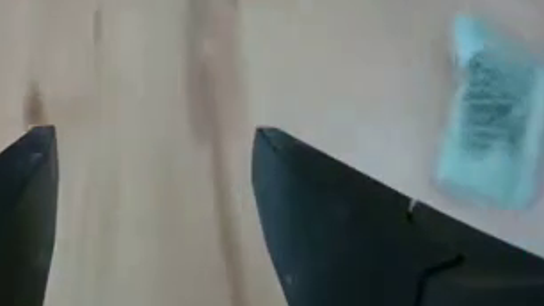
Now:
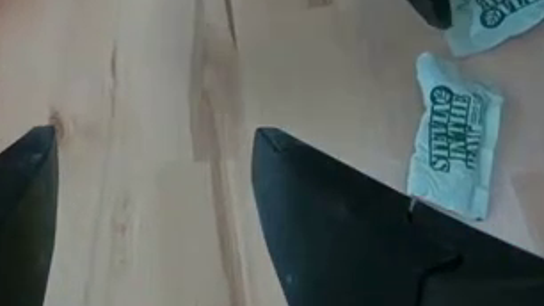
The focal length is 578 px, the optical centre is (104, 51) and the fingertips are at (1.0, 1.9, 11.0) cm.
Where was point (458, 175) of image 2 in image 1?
[500, 157]
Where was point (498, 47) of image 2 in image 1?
out of view
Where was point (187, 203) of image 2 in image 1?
[184, 191]
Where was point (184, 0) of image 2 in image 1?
out of view
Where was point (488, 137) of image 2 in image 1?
[535, 114]
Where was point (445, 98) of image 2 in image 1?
[485, 69]
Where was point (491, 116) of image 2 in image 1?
[541, 89]
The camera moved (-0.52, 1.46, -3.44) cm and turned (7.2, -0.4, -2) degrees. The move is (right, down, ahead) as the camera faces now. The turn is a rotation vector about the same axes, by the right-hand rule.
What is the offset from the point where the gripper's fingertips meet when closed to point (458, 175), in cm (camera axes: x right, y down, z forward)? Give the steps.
In image 1: (500, 157)
Lens distortion: small
With the camera's turn undone = (500, 157) rotated by (-7.2, 0.4, 2) degrees = (514, 250)
Parallax in y = 250 - 175 = 75 px
Pixels from centre = 250 - 51 = 199 px
Depth = (focal length * move down - pixels from centre * move ahead) / parallax = (578 * 1.46 - 199 * (-3.44)) / 75 = (843.88 - (-684.56)) / 75 = 1528.44 / 75 = 20.4 cm
Right of the camera = (x - centre x) * depth / focal length = (458 - 104) * 20.4 / 578 = 12.5 cm
Down from the camera = (y - centre y) * depth / focal length = (175 - 51) * 20.4 / 578 = 4.4 cm
Offset = (right, down, depth) - fingertips = (12.5, 4.4, 20.4) - (1.0, 1.9, 11.0) = (11.5, 2.5, 9.4) cm
Between the fingers? no
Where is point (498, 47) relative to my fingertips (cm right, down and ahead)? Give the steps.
In image 1: out of view, so can't triangulate
Estimated depth: about 22.0 cm
Right of the camera: about 15.2 cm
Down from the camera: about -0.2 cm
Offset = (right, down, depth) - fingertips = (15.2, -0.2, 22.0) - (1.0, 1.9, 11.0) = (14.2, -2.1, 11.0) cm
Between the fingers? no
